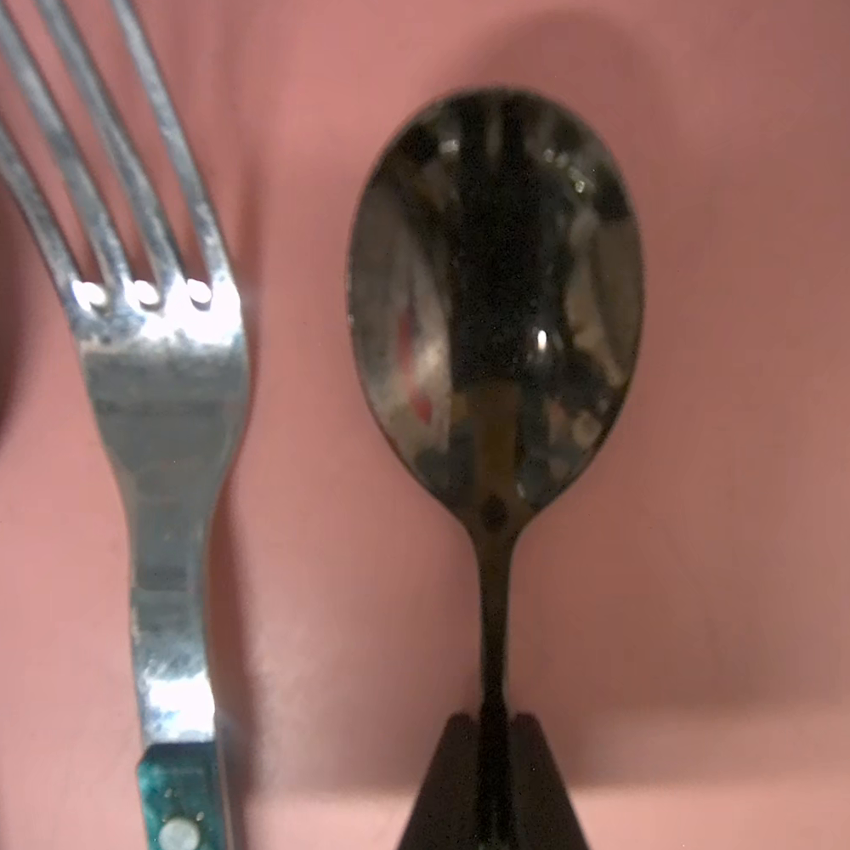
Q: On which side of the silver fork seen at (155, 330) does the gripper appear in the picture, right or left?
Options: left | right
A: right
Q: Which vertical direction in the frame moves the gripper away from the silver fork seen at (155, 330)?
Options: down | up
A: down
